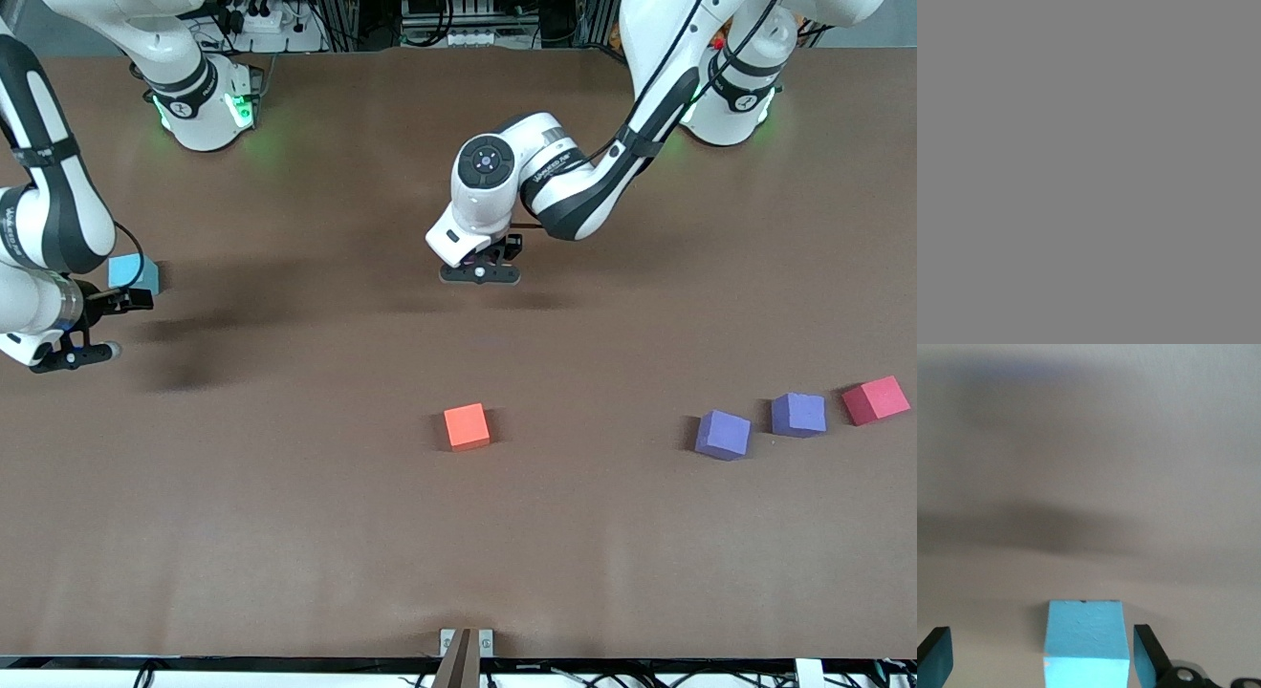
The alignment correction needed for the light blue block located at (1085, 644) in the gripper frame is 0.03m to the right and 0.04m down.
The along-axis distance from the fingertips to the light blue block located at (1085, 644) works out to 0.06m.
